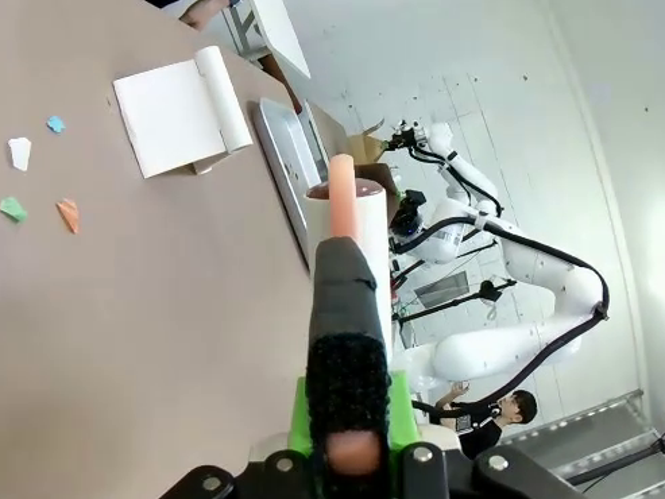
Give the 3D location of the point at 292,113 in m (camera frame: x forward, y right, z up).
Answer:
(1.147, -0.098, 0.329)

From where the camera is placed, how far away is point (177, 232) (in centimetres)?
46.5

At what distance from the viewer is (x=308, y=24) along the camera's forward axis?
12.134 feet

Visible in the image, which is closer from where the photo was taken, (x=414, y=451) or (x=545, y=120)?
(x=414, y=451)

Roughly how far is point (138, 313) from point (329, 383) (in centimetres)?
29.9

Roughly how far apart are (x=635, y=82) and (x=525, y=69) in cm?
116.7

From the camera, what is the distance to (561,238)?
3744 millimetres

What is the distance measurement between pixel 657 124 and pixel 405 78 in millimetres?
2043

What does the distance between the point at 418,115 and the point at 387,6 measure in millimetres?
946

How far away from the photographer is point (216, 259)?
53.3cm

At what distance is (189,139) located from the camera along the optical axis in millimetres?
452

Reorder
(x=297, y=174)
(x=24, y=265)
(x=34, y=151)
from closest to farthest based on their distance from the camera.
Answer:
1. (x=24, y=265)
2. (x=34, y=151)
3. (x=297, y=174)

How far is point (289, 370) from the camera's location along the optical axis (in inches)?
25.02

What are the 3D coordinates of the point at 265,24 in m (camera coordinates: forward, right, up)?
(1.365, -0.204, 0.682)

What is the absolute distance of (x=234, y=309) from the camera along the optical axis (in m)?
0.537

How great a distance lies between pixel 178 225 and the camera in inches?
18.67

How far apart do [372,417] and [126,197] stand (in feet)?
1.165

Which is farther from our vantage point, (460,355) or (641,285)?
(641,285)

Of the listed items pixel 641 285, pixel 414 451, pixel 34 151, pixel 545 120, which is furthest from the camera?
pixel 545 120

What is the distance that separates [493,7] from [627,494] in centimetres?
400.1

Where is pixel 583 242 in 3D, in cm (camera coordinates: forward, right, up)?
(369.2, 208.5, 8.6)

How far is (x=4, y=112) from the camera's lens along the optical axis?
0.883ft

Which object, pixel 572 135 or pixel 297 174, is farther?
pixel 572 135
